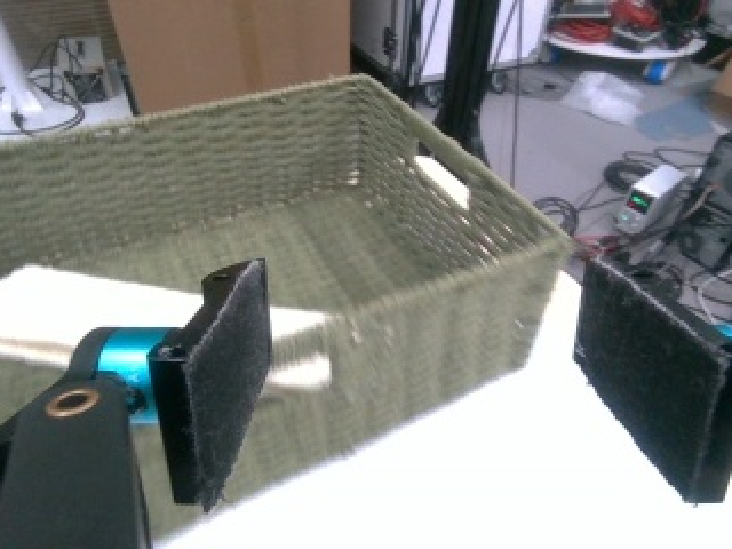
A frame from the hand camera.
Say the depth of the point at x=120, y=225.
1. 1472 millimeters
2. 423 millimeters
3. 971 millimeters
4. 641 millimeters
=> 2.
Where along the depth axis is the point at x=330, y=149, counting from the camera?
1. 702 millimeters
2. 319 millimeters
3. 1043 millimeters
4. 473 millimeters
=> 4.
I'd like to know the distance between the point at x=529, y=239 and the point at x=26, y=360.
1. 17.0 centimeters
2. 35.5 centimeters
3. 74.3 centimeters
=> 2.
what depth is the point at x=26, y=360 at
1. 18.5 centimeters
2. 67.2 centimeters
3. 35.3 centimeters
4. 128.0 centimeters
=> 3.
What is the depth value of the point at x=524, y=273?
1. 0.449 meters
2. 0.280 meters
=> 2.
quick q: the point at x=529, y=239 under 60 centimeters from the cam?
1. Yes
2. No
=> 1.
